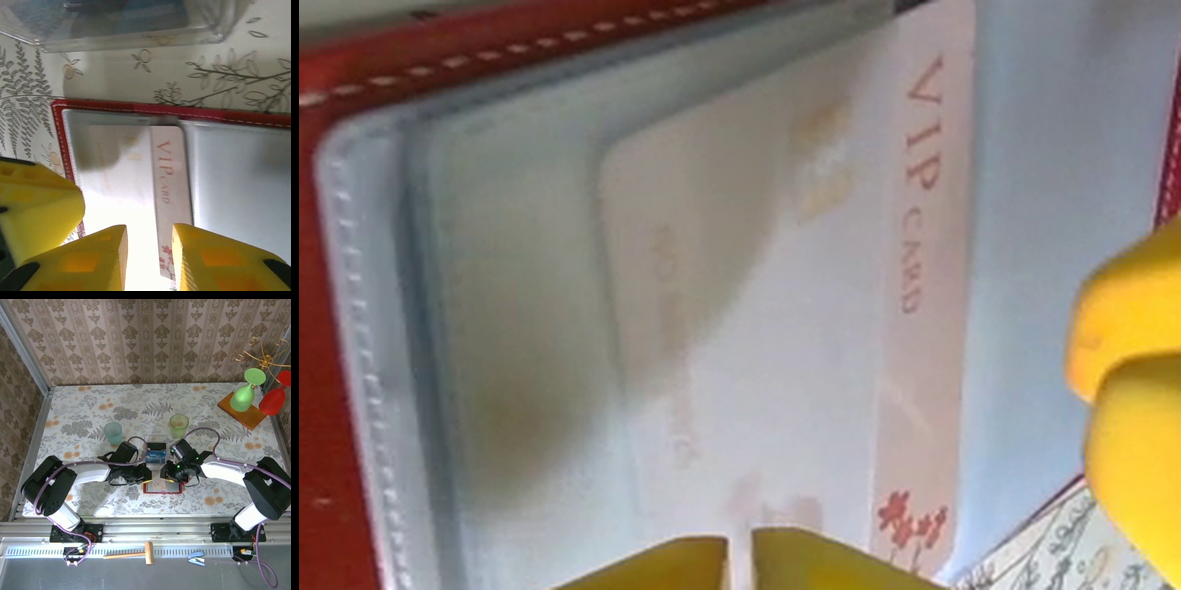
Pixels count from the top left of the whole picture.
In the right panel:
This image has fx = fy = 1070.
* **depth reading for the white-pink credit card at pixel 768,278:** 11.2 cm
* **Aim at the white-pink credit card at pixel 768,278 image vertical direction:** Up
